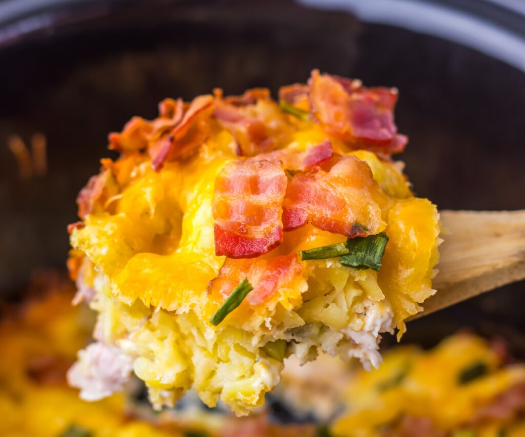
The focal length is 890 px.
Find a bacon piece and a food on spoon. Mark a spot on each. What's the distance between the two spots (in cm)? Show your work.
Bacon piece: at (335, 199), depth ≈ 20.2 cm
Food on spoon: at (249, 241), depth ≈ 19.8 cm
Gap across the image ≈ 2.2 cm
Depth gap = 20.2 − 19.8 = 0.4 cm
Distance = √(gap across the image² + depth gap²) = √(2.2² + 0.4²) = 2.2 cm
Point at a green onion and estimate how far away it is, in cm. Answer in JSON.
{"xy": [353, 251], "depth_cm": 19.8}
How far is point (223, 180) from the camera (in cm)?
21.0
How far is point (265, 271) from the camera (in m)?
0.197
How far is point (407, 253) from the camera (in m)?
0.201
